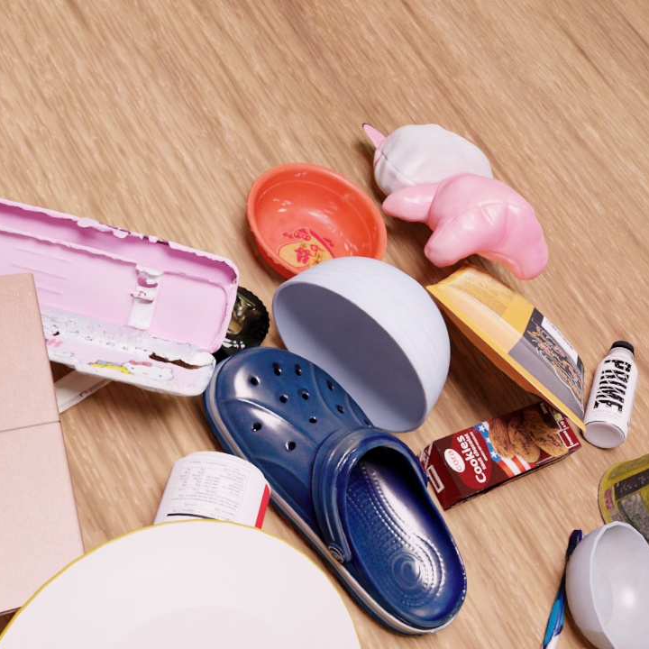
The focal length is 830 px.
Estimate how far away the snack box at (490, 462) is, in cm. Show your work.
Endpoints: (428, 480), (567, 419)
True size ~ 12.9 cm
Apparent size = sqrt((567 - 428)**2 + (480 - 419)**2) = 152 px
Distance from the camera = focal length * true size / apparent size = 830 * 12.9 / 152 = 70.4 cm
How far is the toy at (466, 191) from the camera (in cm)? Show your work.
Endpoints: (394, 130), (528, 279)
True size ~ 19.1 cm
Apparent size = sqrt((528 - 394)**2 + (279 - 130)**2) = 200 px
Distance from the camera = focal length * true size / apparent size = 830 * 19.1 / 200 = 79.3 cm
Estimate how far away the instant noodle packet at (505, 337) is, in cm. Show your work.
Endpoints: (439, 282), (585, 428)
True size ~ 18.1 cm
Apparent size = sqrt((585 - 439)**2 + (428 - 282)**2) = 206 px
Distance from the camera = focal length * true size / apparent size = 830 * 18.1 / 206 = 72.9 cm
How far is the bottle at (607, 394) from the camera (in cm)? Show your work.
Endpoints: (622, 340), (601, 448)
True size ~ 10.6 cm
Apparent size = sqrt((622 - 601)**2 + (448 - 340)**2) = 110 px
Distance from the camera = focal length * true size / apparent size = 830 * 10.6 / 110 = 80.0 cm
